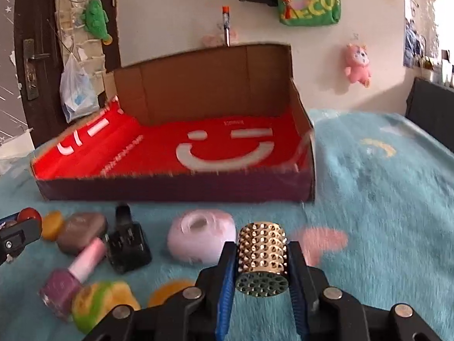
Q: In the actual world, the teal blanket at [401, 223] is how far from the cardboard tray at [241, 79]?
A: 34.3 centimetres
